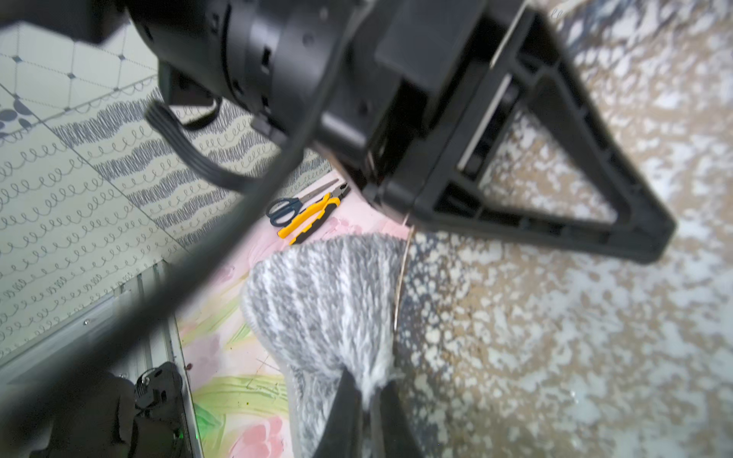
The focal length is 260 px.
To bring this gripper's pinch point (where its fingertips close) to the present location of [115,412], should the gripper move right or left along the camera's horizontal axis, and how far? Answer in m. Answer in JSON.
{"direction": "left", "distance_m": 0.229}

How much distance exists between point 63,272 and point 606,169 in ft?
2.145

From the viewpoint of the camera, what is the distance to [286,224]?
48.2 centimetres

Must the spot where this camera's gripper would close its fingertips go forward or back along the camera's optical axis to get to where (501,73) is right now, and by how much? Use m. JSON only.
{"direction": "back", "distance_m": 0.020}

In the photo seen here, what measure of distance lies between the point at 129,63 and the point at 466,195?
0.472 m

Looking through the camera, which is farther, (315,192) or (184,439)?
(315,192)

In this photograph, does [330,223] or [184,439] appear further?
[330,223]

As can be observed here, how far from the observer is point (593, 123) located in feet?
0.267

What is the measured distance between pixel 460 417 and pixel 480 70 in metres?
0.104

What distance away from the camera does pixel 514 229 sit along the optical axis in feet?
0.268

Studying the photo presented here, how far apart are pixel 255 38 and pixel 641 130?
13.2 centimetres

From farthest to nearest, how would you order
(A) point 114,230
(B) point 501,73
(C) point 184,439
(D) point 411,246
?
(A) point 114,230, (C) point 184,439, (D) point 411,246, (B) point 501,73

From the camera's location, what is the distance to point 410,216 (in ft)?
0.250

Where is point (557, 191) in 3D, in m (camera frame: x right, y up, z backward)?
(0.068, 0.011, -0.090)

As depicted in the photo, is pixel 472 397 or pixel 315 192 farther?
pixel 315 192

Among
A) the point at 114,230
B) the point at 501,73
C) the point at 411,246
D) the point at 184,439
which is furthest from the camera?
the point at 114,230

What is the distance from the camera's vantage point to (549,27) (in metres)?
0.076

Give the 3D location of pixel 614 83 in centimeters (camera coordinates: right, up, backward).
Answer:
(8.8, 4.6, -8.9)

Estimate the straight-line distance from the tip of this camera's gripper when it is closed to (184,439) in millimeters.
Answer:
342

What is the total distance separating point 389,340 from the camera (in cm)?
8.4

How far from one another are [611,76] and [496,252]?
7.0 centimetres

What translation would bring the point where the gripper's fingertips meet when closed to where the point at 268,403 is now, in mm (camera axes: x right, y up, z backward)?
(-116, -153, -217)

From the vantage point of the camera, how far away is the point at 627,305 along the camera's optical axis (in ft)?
0.276

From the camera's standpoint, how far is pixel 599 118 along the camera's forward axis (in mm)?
81

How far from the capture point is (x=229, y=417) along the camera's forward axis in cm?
31.1

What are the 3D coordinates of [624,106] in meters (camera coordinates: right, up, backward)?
(0.091, 0.038, -0.089)
